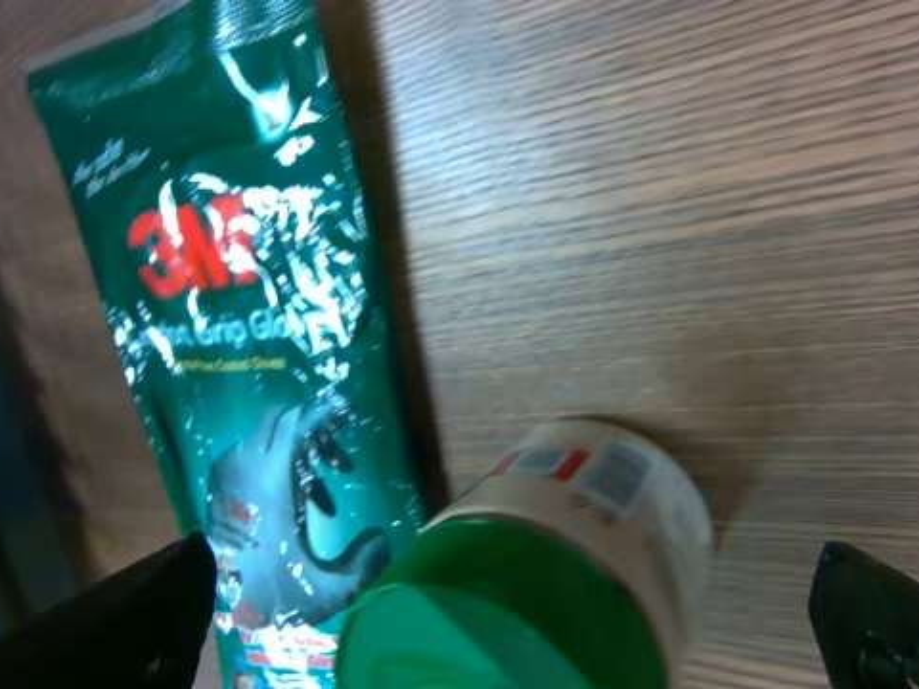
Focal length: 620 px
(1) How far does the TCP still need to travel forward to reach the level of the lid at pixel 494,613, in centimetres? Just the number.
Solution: 0.5
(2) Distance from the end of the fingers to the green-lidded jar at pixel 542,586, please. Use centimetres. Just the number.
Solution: 1.8
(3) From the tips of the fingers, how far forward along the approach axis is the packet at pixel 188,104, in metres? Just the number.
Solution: 0.139
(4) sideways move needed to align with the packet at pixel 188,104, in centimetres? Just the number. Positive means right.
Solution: -10.5
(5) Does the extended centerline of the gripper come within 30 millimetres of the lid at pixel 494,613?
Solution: Yes
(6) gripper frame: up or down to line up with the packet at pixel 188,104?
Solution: up
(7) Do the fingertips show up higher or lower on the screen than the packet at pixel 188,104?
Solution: Lower
